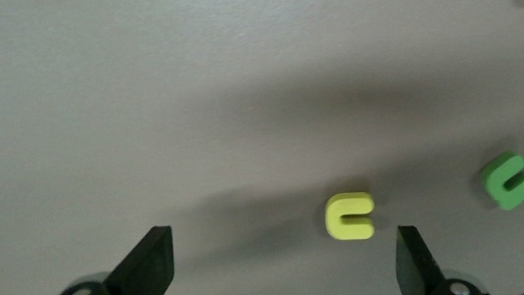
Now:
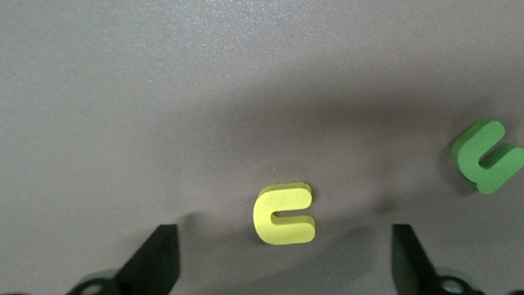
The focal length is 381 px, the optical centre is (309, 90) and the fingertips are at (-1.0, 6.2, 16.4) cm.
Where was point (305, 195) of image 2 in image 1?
[367, 203]
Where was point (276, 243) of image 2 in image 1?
[341, 238]
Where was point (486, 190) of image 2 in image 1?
[506, 207]
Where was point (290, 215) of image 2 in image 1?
[354, 217]
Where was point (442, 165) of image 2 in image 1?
[473, 185]
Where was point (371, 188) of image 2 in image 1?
[417, 200]
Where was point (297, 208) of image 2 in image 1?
[360, 213]
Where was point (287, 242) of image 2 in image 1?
[350, 238]
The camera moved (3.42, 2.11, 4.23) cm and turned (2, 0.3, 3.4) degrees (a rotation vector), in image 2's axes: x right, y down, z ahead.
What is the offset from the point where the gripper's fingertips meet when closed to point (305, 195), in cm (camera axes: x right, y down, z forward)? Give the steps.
Match in image 1: (367, 203)
Lens distortion: small
Without the rotation = (367, 203) rotated by (-2, -0.3, -3.4) degrees = (373, 214)
Shift in x = 373 − 305 = 68 px
Pixels from centre = 373 − 309 = 64 px
Depth = (focal length × move right − pixels from centre × move ahead) / shift = (381 × 3.42 − 64 × 4.23) / 68 = (1303.02 − 270.72) / 68 = 1032.3 / 68 = 15.2 cm
Right of the camera = (x − centre x) × depth / focal length = (305 − 309) × 15.2 / 381 = -0.2 cm
Down from the camera = (y − centre y) × depth / focal length = (195 − 90) × 15.2 / 381 = 4.2 cm
Offset = (right, down, depth) − fingertips = (-0.2, 4.2, 15.2) − (-1.0, 6.2, 16.4) = (0.8, -2.0, -1.2) cm
Between the fingers? no
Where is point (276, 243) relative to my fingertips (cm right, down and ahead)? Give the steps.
Match in image 1: (341, 238)
Lens distortion: small
Without the rotation = (341, 238) rotated by (-2, -0.3, -3.4) degrees = (349, 251)
Shift in x = 349 − 276 = 73 px
Pixels from centre = 349 − 309 = 40 px
Depth = (focal length × move right − pixels from centre × move ahead) / shift = (381 × 3.42 − 40 × 4.23) / 73 = (1303.02 − 169.2) / 73 = 1133.82 / 73 = 15.5 cm
Right of the camera = (x − centre x) × depth / focal length = (276 − 309) × 15.5 / 381 = -1.3 cm
Down from the camera = (y − centre y) × depth / focal length = (243 − 90) × 15.5 / 381 = 6.2 cm
Offset = (right, down, depth) − fingertips = (-1.3, 6.2, 15.5) − (-1.0, 6.2, 16.4) = (-0.3, 0.0, -0.9) cm
Between the fingers? yes
